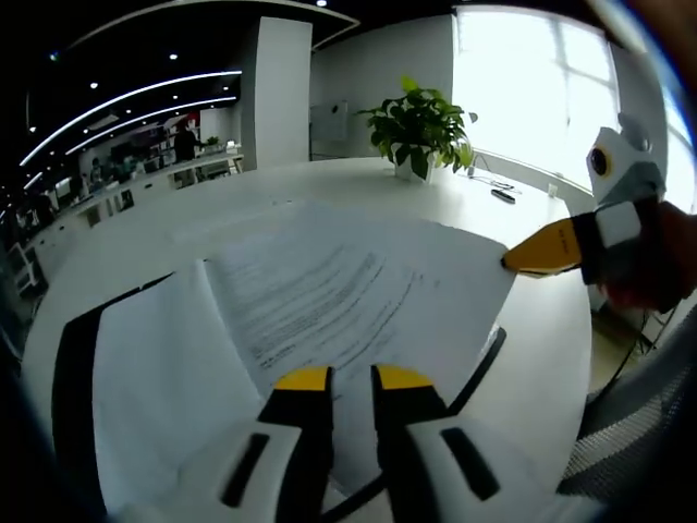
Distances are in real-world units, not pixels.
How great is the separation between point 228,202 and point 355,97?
2.99 m

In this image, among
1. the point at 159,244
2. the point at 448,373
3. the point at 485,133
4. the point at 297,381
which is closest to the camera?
the point at 297,381

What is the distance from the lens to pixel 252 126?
2.18 meters

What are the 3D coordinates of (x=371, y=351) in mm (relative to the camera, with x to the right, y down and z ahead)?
(15, 66, 160)

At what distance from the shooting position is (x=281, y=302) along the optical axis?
20.1 cm

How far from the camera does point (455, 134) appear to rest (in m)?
0.61

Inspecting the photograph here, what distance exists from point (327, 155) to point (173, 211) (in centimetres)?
323.0

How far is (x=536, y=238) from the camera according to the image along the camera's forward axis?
9.4 cm

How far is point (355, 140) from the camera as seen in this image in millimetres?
2828

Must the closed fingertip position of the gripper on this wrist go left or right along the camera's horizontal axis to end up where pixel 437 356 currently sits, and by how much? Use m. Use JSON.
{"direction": "right", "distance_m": 0.060}

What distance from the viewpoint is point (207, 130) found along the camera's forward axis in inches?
184.44

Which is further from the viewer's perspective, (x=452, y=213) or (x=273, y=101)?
(x=273, y=101)

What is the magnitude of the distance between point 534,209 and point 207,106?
7.24 meters

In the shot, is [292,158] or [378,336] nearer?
[378,336]

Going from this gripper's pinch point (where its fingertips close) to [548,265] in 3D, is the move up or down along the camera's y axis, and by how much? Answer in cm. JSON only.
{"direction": "up", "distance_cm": 5.7}

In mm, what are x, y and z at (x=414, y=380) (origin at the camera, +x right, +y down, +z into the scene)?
(28, 52, 88)

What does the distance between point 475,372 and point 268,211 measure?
0.43 m

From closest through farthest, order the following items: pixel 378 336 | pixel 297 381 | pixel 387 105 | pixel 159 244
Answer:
pixel 297 381 → pixel 378 336 → pixel 159 244 → pixel 387 105

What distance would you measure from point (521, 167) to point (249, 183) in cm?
215.5

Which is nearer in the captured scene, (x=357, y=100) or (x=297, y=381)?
(x=297, y=381)

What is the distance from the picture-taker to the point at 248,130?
2.26 metres

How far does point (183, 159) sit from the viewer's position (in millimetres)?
3062

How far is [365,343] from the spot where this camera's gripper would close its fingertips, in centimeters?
5.2

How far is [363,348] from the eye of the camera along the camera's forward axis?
0.534 feet

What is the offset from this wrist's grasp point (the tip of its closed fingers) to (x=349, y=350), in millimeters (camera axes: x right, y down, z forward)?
(-5, 7, 45)

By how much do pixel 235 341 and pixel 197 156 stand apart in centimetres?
464.6

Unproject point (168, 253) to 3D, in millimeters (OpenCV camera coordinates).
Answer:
(-304, -14, 292)
